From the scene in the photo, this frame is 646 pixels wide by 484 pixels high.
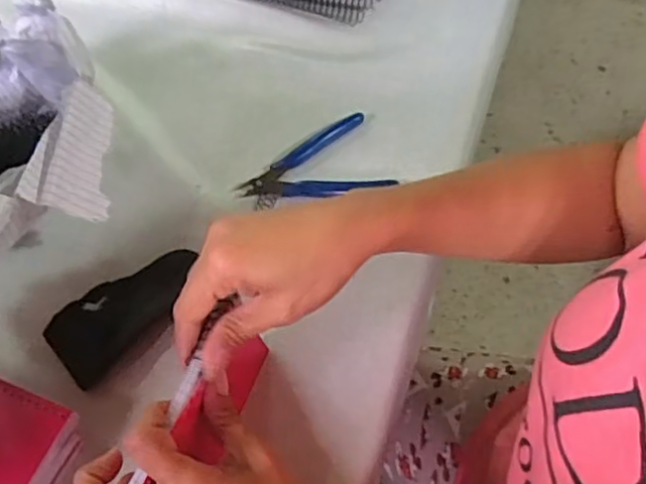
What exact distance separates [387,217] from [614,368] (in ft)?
0.425

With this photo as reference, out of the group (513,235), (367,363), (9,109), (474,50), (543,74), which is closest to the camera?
(513,235)

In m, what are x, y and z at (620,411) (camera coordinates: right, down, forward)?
(0.125, 0.071, 0.274)

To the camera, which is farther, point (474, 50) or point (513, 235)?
point (474, 50)

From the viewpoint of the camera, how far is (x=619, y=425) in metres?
0.273

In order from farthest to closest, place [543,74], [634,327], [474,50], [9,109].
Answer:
[543,74], [474,50], [9,109], [634,327]

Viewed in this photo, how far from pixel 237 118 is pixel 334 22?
0.151m

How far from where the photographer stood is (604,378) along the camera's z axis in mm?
284

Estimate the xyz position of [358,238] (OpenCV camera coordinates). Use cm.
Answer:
(1.9, -0.2, 33.5)

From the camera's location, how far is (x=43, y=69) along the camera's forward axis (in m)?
0.486

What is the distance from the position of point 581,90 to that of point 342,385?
1.449 meters

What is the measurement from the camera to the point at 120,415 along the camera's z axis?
0.403m

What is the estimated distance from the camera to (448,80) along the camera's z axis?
56.6 centimetres

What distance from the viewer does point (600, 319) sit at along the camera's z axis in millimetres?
294

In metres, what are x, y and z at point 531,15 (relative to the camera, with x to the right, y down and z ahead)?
(0.563, -0.616, 1.768)

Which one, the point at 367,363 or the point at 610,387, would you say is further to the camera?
the point at 367,363

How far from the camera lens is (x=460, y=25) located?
24.15 inches

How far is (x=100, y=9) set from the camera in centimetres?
62.7

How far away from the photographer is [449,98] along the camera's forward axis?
0.553 m

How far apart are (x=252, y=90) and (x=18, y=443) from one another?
35.1 cm

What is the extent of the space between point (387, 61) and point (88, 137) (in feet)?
0.943

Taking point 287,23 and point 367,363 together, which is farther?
point 287,23

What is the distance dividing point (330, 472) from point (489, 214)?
18.4 centimetres
